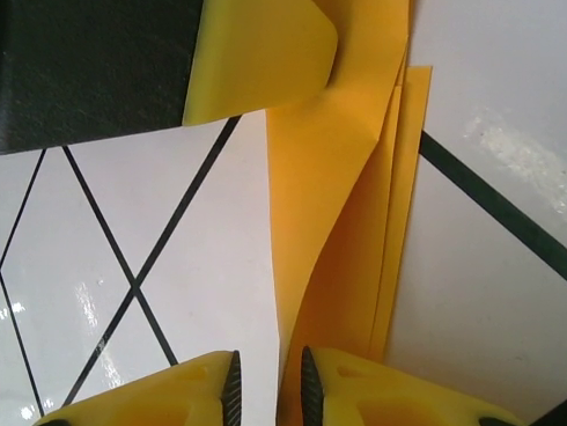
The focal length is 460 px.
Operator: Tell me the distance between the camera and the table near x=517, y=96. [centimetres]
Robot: About 8.3 cm from the camera.
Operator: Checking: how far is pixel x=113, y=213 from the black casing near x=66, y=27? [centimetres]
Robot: Roughly 10.7 cm in a straight line.
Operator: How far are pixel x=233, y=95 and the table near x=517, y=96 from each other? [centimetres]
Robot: About 5.2 cm apart.
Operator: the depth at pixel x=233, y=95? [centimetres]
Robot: Its depth is about 8.5 cm.
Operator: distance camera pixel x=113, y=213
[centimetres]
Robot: 17.2 cm, roughly.
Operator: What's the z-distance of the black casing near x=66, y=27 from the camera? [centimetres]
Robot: Roughly 7.4 cm.
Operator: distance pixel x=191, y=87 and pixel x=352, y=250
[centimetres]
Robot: 4.9 cm
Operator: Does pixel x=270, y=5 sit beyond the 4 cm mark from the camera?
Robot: Yes
